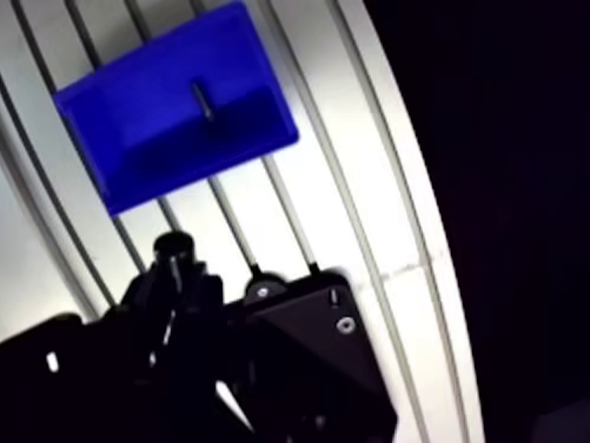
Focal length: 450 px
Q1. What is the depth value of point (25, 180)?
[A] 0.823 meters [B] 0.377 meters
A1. B

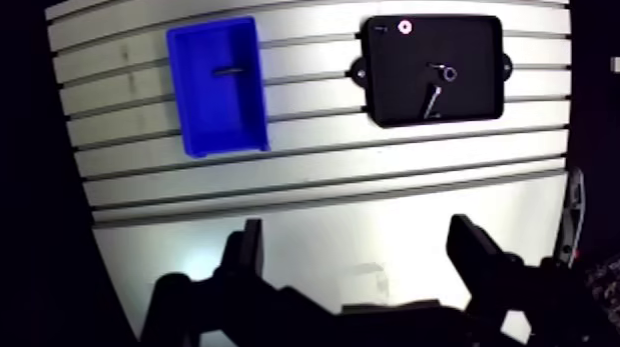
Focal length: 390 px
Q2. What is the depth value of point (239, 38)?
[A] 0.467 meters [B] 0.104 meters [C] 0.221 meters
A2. A

